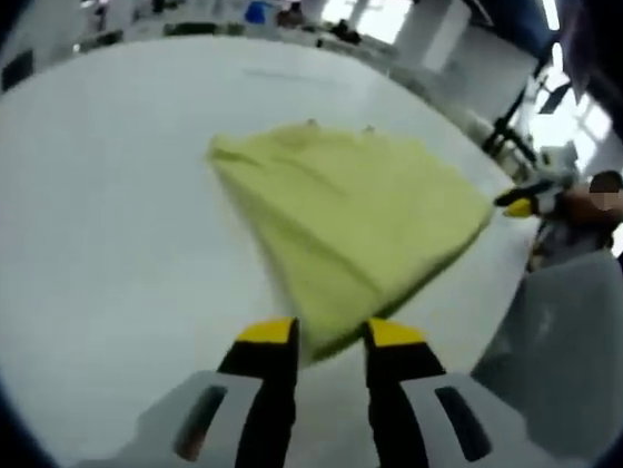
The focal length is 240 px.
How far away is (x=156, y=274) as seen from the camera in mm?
125

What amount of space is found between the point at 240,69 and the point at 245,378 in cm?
53.0

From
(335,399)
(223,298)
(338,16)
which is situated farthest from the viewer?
(338,16)

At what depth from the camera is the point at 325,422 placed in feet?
0.334

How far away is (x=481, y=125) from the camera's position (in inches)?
62.87

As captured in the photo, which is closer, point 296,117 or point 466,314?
point 466,314

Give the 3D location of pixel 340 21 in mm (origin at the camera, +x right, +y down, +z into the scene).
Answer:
(506, -4290, 3351)

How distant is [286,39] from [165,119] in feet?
7.490

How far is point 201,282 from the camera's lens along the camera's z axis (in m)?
0.134

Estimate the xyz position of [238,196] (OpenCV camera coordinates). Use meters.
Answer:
(-0.060, -0.030, 0.186)

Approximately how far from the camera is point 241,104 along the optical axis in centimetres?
29.2

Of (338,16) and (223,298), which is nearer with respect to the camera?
(223,298)

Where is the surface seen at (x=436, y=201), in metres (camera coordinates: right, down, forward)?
(0.162, -0.041, 0.275)

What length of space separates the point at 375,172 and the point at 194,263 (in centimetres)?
21.7

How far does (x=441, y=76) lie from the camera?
139.79 inches

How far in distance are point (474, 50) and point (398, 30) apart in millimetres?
1610

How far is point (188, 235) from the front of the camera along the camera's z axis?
5.92 inches

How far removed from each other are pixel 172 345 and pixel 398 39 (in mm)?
5005

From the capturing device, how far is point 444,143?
48.4 cm

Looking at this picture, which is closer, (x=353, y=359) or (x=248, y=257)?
(x=353, y=359)

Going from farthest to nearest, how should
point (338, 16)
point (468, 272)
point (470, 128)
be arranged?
point (338, 16) → point (470, 128) → point (468, 272)

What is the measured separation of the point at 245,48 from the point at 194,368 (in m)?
0.811

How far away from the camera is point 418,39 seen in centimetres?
276.8
